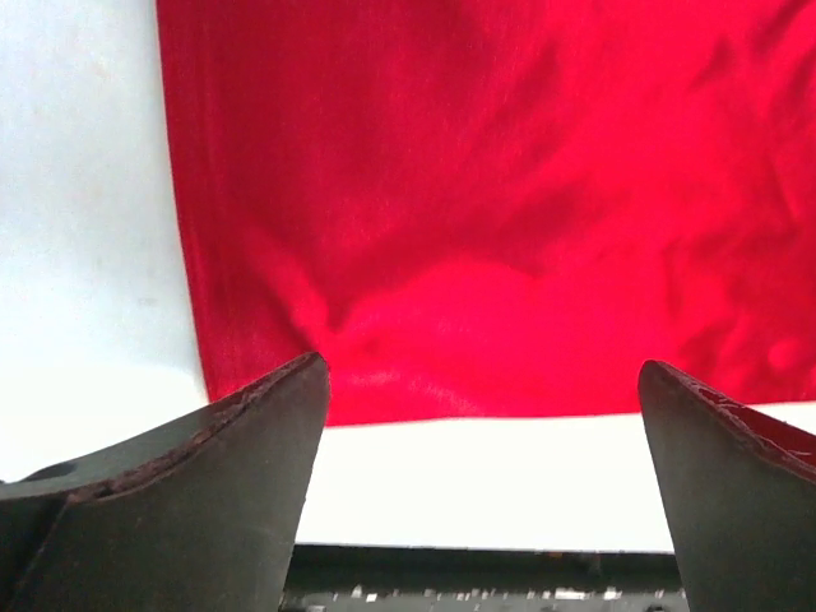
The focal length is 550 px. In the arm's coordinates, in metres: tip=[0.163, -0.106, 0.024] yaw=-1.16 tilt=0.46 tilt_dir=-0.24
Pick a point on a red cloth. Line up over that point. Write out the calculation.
Red cloth: at (524, 194)
Spot straight below the gripper: (461, 337)
Offset right in the picture ~ 0.018 m
Offset up in the picture ~ 0.043 m
Picture right, in the arm's axes = (cos(yaw), sin(yaw)) = (cos(-1.16), sin(-1.16)) = (0.399, -0.917)
Picture up, in the arm's axes = (-sin(yaw), cos(yaw)) = (0.917, 0.399)
Move = offset right * picture right + offset up * picture up = 0.018 * (0.399, -0.917) + 0.043 * (0.917, 0.399) = (0.047, 0.001) m
New position = tip + move = (0.163, -0.106) + (0.047, 0.001) = (0.210, -0.105) m
Distance to move = sqrt(0.047**2 + 0.001**2) = 0.047 m
Lined up already (within 0.02 m)? 0.047 >= 0.02, so no
